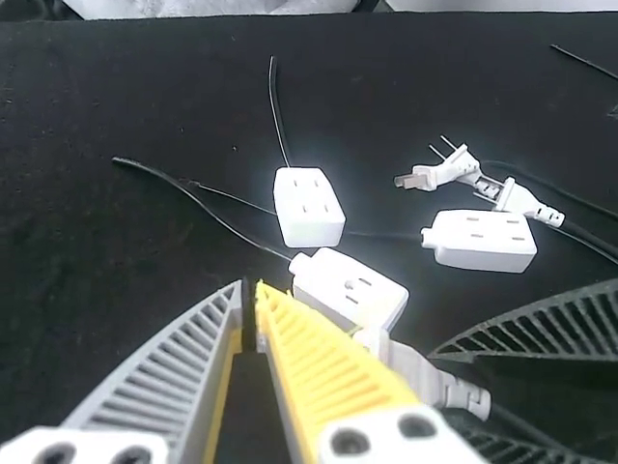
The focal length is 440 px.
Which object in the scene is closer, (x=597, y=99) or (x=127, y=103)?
(x=127, y=103)

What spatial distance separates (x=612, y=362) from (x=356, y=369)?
0.199ft

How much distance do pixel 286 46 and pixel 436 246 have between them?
222 mm

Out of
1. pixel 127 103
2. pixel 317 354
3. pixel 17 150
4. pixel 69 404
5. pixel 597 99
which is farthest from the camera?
pixel 597 99

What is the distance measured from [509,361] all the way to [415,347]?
9.3 cm

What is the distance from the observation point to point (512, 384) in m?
0.122

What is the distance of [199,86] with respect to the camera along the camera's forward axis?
319mm

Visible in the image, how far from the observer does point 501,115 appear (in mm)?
336

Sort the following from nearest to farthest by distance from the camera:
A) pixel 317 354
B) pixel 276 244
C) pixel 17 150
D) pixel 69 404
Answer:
pixel 317 354 < pixel 69 404 < pixel 276 244 < pixel 17 150

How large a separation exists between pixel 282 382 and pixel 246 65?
29.9 cm

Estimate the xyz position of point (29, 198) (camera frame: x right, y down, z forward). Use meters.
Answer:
(-0.144, -0.015, 0.236)

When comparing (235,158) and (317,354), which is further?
(235,158)

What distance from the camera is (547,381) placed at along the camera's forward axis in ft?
0.379

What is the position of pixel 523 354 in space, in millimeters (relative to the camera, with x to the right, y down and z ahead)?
(58, 33, 113)

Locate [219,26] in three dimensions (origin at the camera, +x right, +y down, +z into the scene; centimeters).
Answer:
(-6.7, -17.0, 37.7)

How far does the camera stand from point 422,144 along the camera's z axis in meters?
0.304

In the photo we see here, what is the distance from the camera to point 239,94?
319mm

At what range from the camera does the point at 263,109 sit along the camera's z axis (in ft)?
1.016

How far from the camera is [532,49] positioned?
1.341 feet

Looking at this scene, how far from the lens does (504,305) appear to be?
0.227 meters

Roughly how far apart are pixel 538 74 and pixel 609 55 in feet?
0.342

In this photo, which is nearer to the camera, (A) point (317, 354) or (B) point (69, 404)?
(A) point (317, 354)

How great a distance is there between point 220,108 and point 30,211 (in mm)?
135
